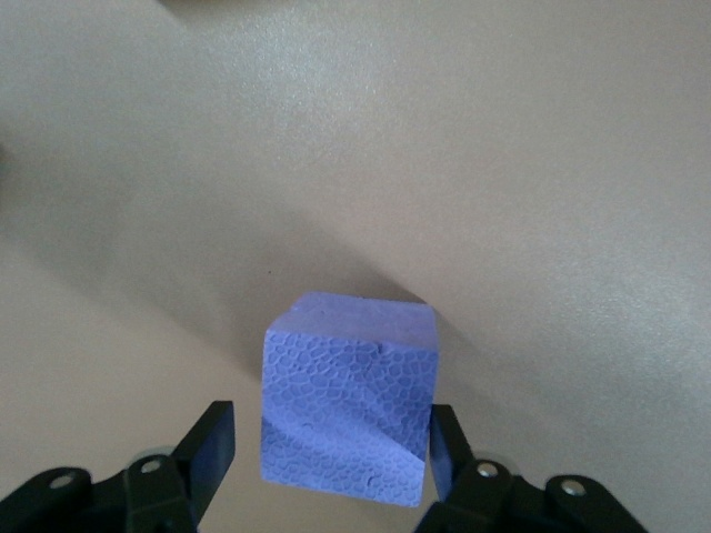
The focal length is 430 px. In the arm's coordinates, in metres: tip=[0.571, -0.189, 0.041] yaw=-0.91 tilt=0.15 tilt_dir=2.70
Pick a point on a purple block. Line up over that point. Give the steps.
Purple block: pixel (347, 396)
Spot straight below the gripper: (331, 433)
Offset right in the picture: about 0.008 m
Offset up in the picture: about 0.022 m
Picture right, in the arm's axes = (cos(yaw), sin(yaw)) = (cos(-0.91), sin(-0.91)) = (0.614, -0.790)
Picture up, in the arm's axes = (-sin(yaw), cos(yaw)) = (0.790, 0.614)
Move = offset right * picture right + offset up * picture up = 0.008 * (0.614, -0.790) + 0.022 * (0.790, 0.614) = (0.022, 0.007) m
Target = tip + move = (0.571, -0.189) + (0.022, 0.007) = (0.593, -0.182) m
Distance to move = sqrt(0.022^2 + 0.007^2) = 0.023 m
Lined up already (within 0.02 m)? 0.023 >= 0.02, so no
